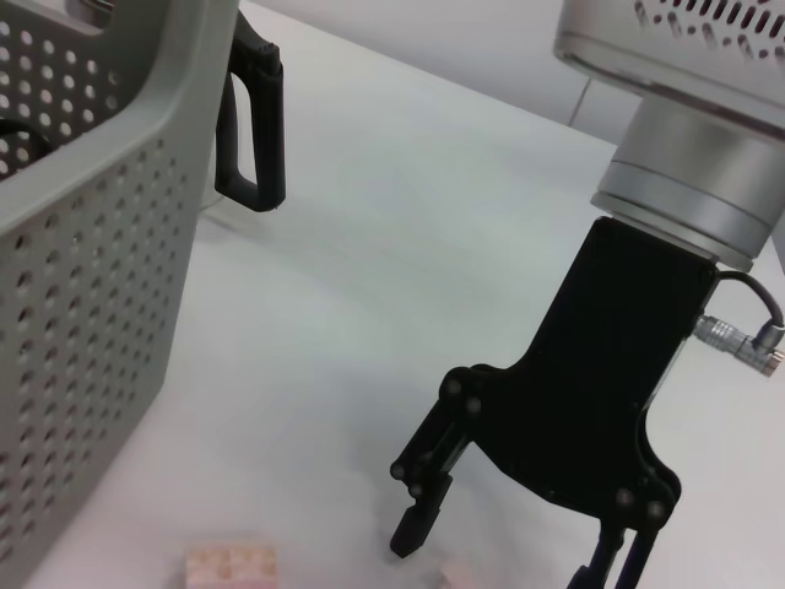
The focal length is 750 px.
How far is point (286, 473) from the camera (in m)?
0.314
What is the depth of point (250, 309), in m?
0.391
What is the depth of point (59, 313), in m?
0.192
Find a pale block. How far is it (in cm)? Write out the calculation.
Location: (229, 568)
Opposite edges: (184, 565), (276, 565)
Span in pixels = 276 - 184 = 92 px
Physical span ~ 3.1 cm
Depth = focal length * physical span / span in pixels = 750 * 3.1 / 92 = 25.3 cm
